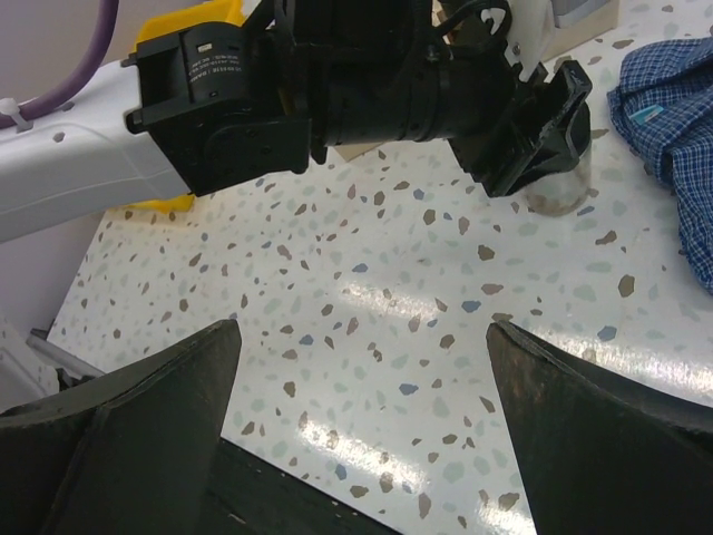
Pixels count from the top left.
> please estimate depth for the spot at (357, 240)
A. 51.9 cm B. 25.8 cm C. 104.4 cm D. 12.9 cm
A.
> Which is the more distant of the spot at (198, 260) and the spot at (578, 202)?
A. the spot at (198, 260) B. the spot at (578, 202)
A.
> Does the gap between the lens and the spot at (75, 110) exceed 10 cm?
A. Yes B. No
A.
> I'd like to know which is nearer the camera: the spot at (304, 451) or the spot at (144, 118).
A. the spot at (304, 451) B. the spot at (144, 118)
B.
